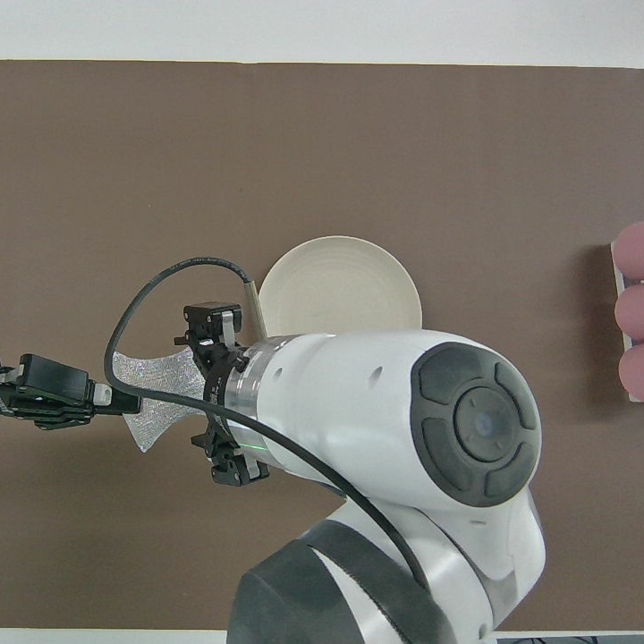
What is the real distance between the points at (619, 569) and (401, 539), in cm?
71.0
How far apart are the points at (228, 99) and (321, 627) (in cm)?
77.4
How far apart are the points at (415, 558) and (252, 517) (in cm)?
56.3
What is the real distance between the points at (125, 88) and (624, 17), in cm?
75.2
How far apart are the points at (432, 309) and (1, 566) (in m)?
0.683
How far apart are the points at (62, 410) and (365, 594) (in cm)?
31.3
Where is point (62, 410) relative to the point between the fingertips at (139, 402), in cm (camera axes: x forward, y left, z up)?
-2.5, 6.1, -0.4
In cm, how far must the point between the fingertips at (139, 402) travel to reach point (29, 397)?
9.2
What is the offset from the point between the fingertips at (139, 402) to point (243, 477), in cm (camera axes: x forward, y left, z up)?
-5.9, -9.1, -5.1
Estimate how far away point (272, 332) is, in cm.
84.4
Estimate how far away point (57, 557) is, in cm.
81.9
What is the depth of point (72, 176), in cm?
88.3
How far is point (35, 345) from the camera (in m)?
0.851
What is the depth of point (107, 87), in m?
0.892
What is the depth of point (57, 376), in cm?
49.1
